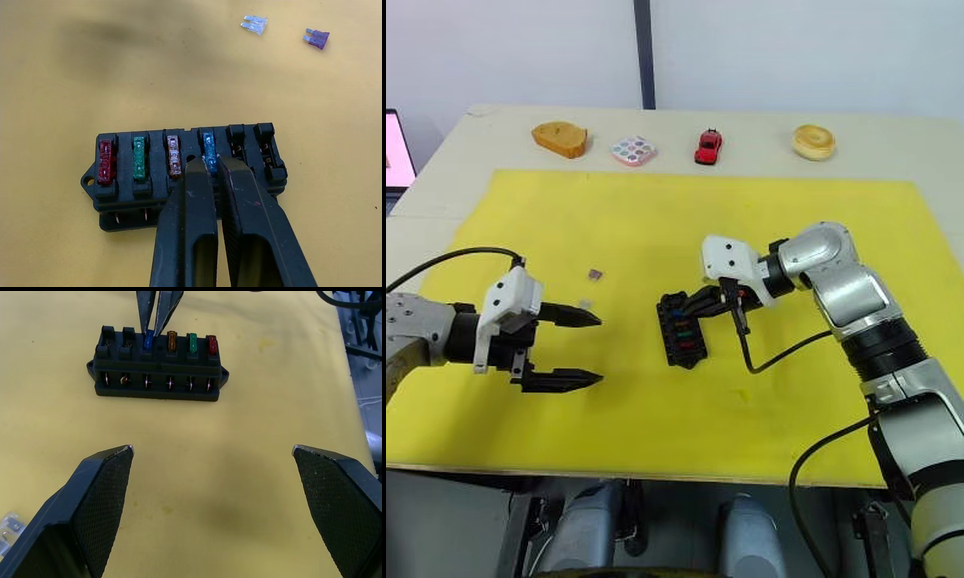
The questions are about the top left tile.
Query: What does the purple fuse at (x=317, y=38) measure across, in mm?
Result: My estimate is 17 millimetres.
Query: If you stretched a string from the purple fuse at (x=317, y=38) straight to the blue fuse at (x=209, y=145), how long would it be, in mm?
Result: Roughly 143 millimetres in a straight line.
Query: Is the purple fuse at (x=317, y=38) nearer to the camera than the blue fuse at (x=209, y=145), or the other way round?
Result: Closer: the blue fuse
